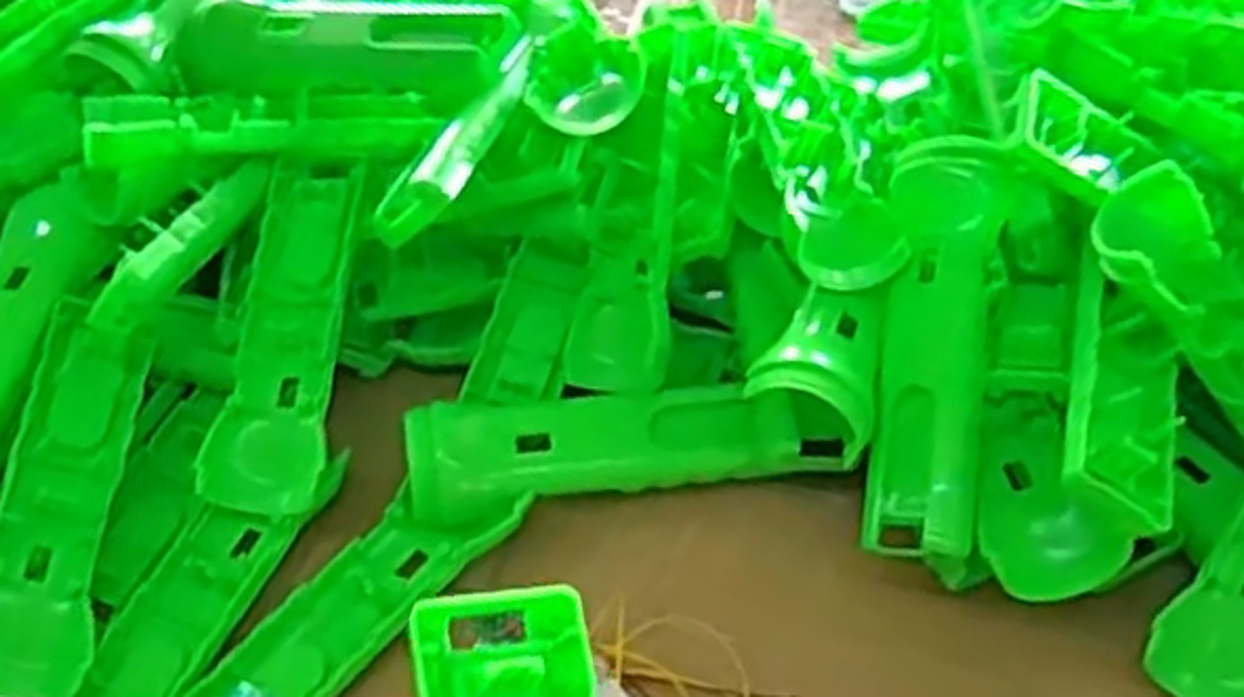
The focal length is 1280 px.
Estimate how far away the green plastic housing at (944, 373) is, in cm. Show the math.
Edge pixels: (952, 135), (919, 557)
Physical span: about 16.4 cm
Span in pixels = sqrt((952 - 919)^2 + (557 - 135)^2) = 423 px
Depth = focal length * physical span / span in pixels = 1280 * 16.4 / 423 = 49.6 cm
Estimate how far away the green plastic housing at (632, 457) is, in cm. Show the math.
Edge pixels: (407, 474), (862, 446)
Physical span: about 18.8 cm
Span in pixels = sqrt((862 - 407)^2 + (474 - 446)^2) = 456 px
Depth = focal length * physical span / span in pixels = 1280 * 18.8 / 456 = 52.8 cm
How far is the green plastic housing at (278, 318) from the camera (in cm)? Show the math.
Edge pixels: (350, 168), (256, 516)
Physical span: about 15.4 cm
Span in pixels = sqrt((350 - 256)^2 + (516 - 168)^2) = 360 px
Depth = focal length * physical span / span in pixels = 1280 * 15.4 / 360 = 54.8 cm
